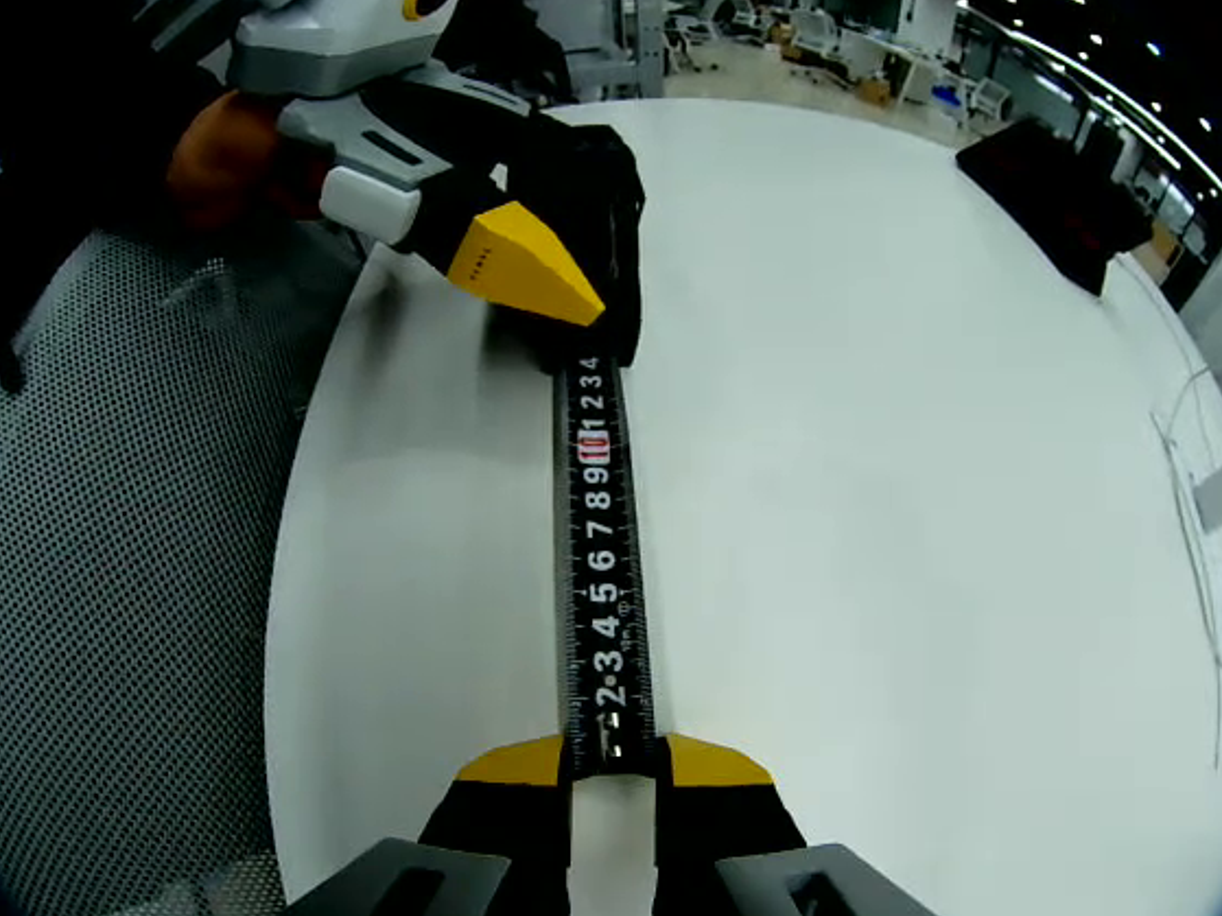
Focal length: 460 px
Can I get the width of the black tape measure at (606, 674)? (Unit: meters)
0.021m.
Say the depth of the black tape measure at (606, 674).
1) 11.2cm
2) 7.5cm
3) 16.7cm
1
